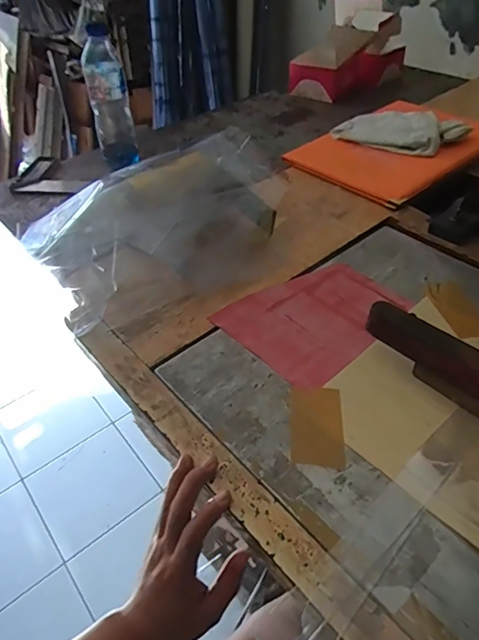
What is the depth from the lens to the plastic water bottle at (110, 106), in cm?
80.3
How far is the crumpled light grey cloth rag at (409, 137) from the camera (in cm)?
82.2
